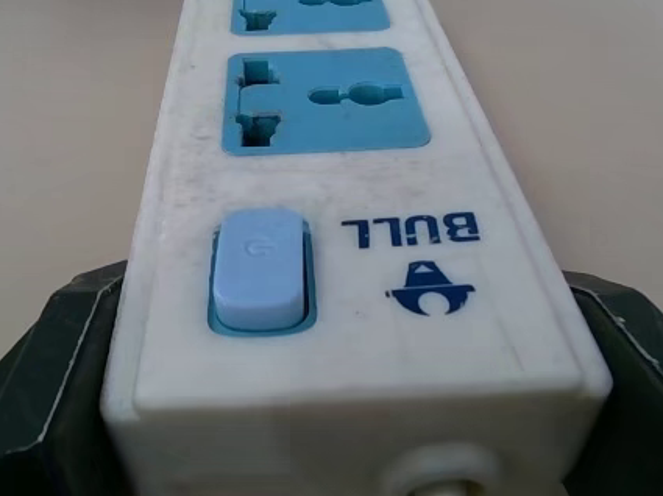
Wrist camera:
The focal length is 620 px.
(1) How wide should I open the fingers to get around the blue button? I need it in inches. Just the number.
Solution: 0.4
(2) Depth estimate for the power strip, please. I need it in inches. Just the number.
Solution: 2.7
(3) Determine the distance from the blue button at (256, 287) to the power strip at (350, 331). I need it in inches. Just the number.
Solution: 0.5
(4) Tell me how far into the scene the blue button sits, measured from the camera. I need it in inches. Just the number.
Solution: 2.8
